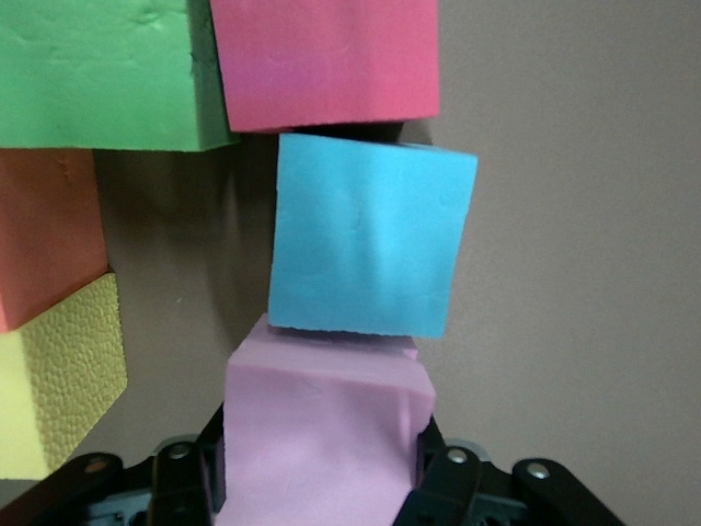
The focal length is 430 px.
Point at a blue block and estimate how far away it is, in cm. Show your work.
Pixel: (370, 219)
Endpoints: (362, 332), (379, 144)
Size in the image = √((379 - 362)² + (332 - 144)²) = 189 px
Real size ≈ 6.0 cm
Distance from the camera = focal length · real size / size in the image = 430 · 6.0 / 189 = 13.7 cm
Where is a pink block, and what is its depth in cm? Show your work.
Pixel: (302, 63)
Endpoints: (220, 65), (437, 62)
Size in the image = √((437 - 220)² + (65 - 62)²) = 217 px
Real size ≈ 5.9 cm
Distance from the camera = focal length · real size / size in the image = 430 · 5.9 / 217 = 11.7 cm
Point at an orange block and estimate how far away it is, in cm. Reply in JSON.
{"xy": [52, 240], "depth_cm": 15.2}
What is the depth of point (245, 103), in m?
0.117
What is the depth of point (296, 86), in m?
0.116
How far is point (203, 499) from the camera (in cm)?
8.9
